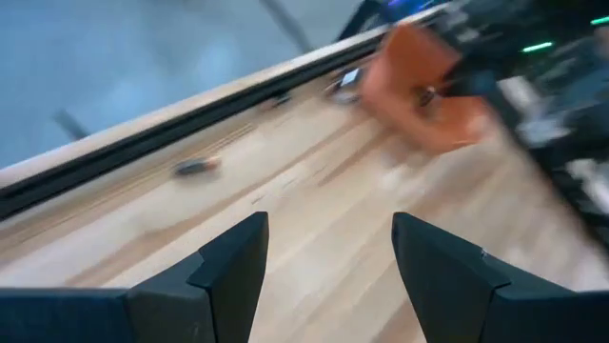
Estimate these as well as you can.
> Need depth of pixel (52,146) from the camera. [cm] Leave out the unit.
104.3
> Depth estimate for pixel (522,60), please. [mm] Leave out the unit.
371
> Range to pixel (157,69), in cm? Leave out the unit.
130.5
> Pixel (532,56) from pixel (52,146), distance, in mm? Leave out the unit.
1325
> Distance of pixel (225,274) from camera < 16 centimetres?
yes
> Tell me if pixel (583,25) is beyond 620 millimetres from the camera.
no
